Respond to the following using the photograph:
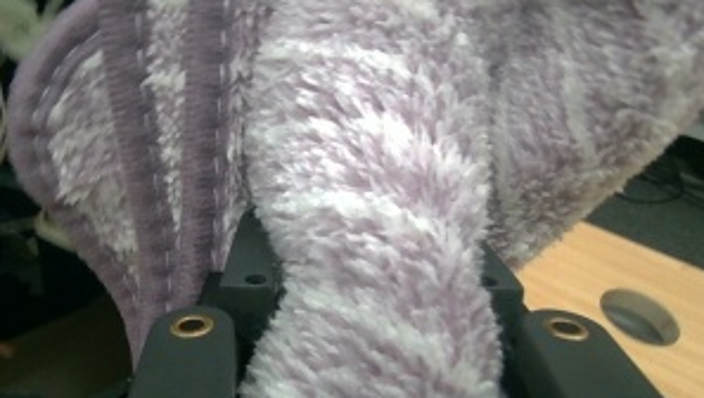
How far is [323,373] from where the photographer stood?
0.213 feet

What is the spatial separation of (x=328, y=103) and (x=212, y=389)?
4.6 cm

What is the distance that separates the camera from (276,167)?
0.083 metres

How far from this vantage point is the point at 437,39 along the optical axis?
8.5 cm

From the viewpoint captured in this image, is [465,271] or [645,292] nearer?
[465,271]

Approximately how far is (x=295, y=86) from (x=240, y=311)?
37 millimetres

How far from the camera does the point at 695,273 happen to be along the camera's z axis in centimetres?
40.3

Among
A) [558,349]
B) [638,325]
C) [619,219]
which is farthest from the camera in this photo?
[619,219]

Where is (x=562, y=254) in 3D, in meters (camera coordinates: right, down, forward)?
(0.156, 0.042, 0.395)

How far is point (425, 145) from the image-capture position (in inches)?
3.18

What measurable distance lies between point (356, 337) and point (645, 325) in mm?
348

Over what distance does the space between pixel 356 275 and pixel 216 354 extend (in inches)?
0.84

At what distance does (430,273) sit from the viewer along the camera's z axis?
72 mm

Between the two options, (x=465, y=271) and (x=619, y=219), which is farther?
(x=619, y=219)

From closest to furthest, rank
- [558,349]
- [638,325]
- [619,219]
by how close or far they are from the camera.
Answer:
[558,349]
[638,325]
[619,219]

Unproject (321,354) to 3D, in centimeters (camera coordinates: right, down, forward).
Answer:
(-0.4, 2.0, 6.6)

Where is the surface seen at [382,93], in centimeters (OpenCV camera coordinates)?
(0.5, -1.6, 8.2)

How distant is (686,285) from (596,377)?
390mm

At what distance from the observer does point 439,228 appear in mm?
77

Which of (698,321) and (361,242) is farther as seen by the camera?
(698,321)

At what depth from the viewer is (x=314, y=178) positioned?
0.259 ft

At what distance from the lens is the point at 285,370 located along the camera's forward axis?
0.217 feet
